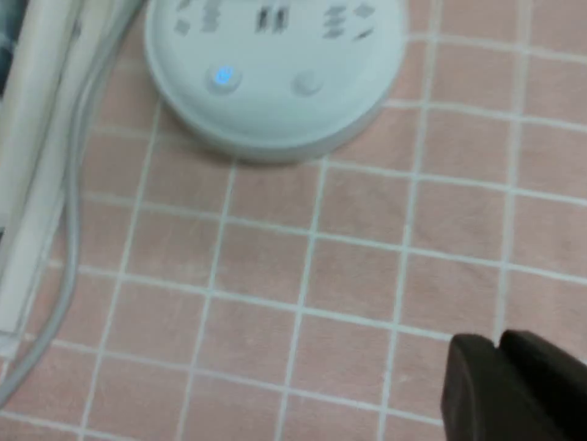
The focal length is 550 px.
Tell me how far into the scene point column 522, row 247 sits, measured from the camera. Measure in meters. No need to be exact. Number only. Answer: 0.29
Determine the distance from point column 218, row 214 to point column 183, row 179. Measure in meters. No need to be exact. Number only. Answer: 0.03
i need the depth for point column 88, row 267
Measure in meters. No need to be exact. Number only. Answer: 0.29
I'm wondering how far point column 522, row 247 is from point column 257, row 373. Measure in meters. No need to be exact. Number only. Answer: 0.15
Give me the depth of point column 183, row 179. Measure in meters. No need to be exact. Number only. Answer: 0.30
